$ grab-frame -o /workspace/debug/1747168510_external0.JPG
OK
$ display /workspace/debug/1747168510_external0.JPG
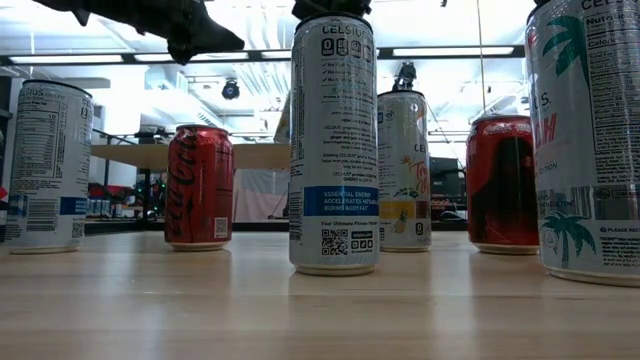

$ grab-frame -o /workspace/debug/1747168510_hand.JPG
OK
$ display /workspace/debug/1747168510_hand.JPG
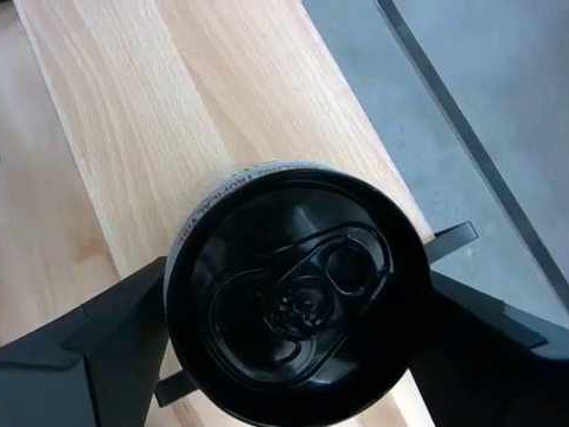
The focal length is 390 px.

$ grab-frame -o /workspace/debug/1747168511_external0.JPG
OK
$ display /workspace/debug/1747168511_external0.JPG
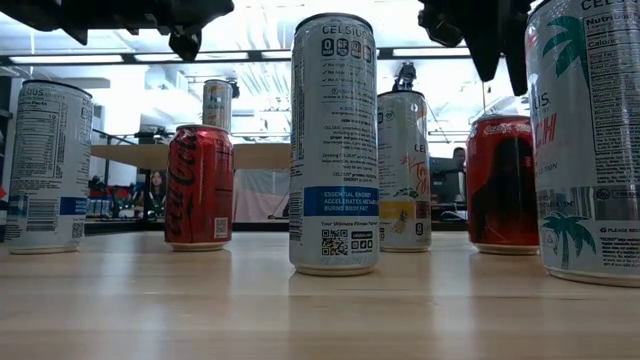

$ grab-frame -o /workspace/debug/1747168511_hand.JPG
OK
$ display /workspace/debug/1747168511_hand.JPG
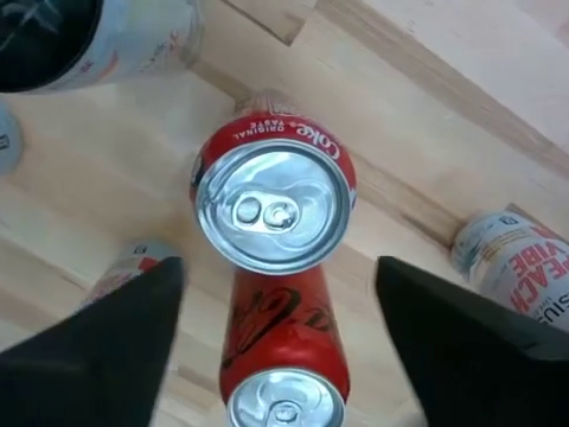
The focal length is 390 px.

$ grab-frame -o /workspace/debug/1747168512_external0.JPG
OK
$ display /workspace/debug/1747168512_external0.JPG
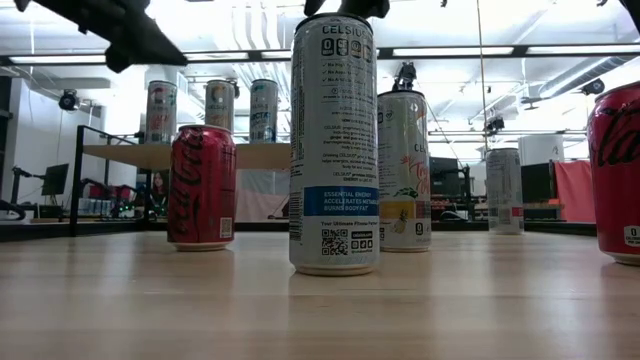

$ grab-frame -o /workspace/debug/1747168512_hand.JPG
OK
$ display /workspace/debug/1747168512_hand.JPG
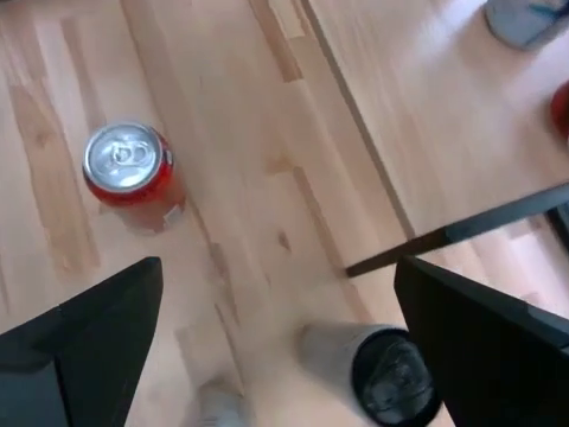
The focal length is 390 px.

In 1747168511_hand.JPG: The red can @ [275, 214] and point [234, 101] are 13.2 centimeters apart.
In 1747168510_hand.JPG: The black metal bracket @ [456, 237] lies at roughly 23.5 centimeters from the camera.
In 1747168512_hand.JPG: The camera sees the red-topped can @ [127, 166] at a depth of 25.2 centimeters.
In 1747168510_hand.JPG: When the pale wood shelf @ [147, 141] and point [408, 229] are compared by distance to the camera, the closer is point [408, 229].
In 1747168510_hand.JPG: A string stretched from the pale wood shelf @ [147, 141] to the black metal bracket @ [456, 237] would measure 19.5 centimeters.
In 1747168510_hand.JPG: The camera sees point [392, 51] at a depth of 165.0 centimeters.
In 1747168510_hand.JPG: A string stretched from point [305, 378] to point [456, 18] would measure 210.2 centimeters.
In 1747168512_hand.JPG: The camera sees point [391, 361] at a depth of 22.0 centimeters.
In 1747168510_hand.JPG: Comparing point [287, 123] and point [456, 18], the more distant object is point [456, 18].
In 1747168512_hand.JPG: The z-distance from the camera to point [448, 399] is 8.9 centimeters.
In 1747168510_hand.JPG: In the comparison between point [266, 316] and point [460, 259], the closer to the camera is point [266, 316].
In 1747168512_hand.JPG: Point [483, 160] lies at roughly 26.8 centimeters from the camera.
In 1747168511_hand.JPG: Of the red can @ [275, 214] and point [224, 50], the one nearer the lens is the red can @ [275, 214].
